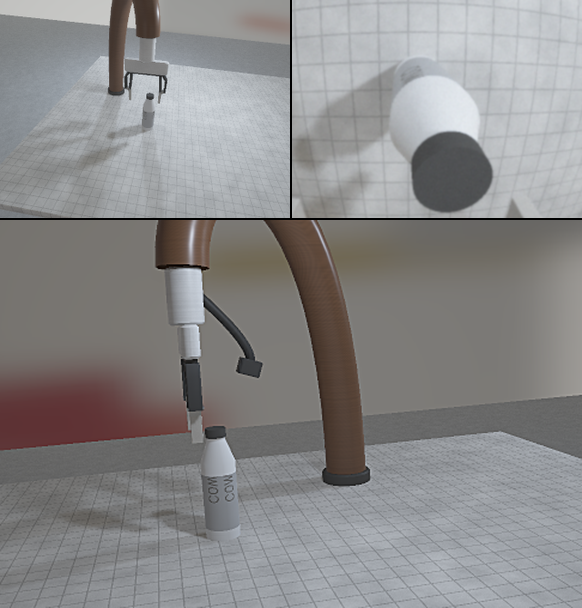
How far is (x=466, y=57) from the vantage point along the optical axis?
0.763 feet

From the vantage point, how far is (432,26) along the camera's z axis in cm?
21.7

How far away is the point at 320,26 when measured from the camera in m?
0.199

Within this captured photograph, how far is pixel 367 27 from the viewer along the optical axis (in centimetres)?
20.8

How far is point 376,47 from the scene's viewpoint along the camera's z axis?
0.709ft

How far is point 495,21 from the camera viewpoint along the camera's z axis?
0.737 ft

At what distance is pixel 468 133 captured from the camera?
3.94 inches

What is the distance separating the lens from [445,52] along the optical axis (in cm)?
22.8
